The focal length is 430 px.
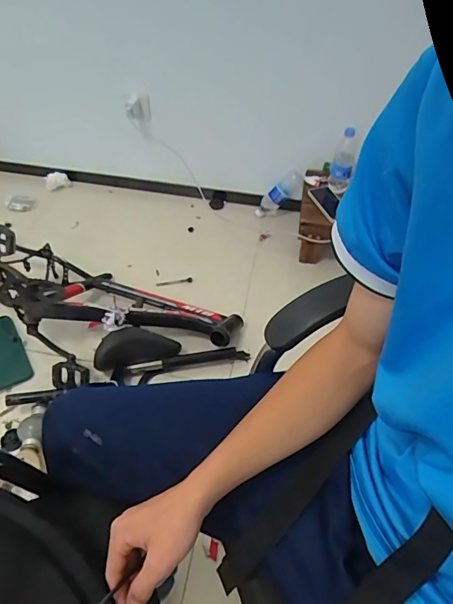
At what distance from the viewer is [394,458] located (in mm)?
406

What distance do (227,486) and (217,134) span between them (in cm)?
148.1

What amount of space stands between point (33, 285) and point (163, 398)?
71.6 cm

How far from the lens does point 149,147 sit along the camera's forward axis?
152.8 cm

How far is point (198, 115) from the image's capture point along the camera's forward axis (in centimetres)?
154.9

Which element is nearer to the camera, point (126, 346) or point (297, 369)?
point (297, 369)

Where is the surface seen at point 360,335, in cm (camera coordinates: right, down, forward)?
(13.2, 3.3, 42.3)

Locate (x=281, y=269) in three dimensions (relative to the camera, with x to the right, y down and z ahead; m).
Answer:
(0.189, -0.112, 1.477)

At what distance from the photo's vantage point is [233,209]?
167.0cm

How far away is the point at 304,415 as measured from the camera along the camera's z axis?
0.448 metres

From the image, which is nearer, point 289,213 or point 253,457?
point 253,457

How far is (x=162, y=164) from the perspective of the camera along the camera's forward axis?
158.0 centimetres

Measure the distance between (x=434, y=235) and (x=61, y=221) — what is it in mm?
1447

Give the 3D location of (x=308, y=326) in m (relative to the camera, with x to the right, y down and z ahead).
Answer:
(0.093, 0.027, 0.487)

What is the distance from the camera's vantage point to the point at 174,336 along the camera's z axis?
1205mm

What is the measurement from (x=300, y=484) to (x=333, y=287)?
222mm

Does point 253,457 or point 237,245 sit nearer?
point 253,457

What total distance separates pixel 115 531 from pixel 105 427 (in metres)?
0.122

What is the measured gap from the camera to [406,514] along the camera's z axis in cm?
38.1

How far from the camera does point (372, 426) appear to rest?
449mm

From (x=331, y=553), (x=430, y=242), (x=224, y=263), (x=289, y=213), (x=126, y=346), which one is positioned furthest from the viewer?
(x=289, y=213)

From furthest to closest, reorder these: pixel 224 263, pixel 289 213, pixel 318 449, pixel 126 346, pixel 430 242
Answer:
pixel 289 213, pixel 224 263, pixel 126 346, pixel 318 449, pixel 430 242

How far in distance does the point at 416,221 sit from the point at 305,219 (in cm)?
107.2
